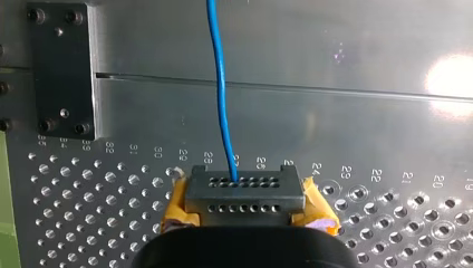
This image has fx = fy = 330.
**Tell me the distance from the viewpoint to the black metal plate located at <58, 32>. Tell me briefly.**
Somewhere near 24.4 centimetres.

